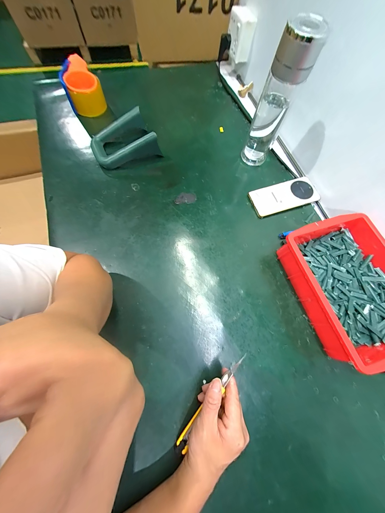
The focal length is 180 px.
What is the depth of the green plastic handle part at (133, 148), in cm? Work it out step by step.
Edge pixels: (101, 166), (155, 132)
Real span across the line of sight ≈ 16.2 cm
Span in pixels = √((155 − 101)² + (166 − 132)²) = 64 px
Depth = focal length × real span ÷ span in pixels = 180 × 16.2 ÷ 64 = 45.6 cm
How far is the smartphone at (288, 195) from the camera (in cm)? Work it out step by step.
Edge pixels: (252, 206), (314, 187)
Real span across the line of sight ≈ 15.9 cm
Span in pixels = √((314 − 252)² + (206 − 187)²) = 65 px
Depth = focal length × real span ÷ span in pixels = 180 × 15.9 ÷ 65 = 44.0 cm
